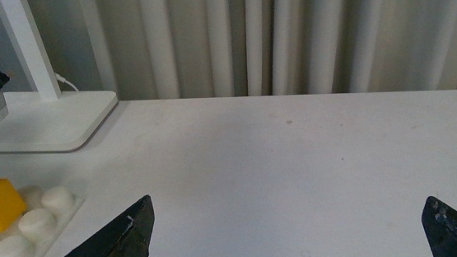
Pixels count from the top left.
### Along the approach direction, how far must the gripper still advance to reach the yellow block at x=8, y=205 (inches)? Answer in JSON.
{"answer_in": 5.9}

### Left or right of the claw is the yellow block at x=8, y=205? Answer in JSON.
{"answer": "left"}

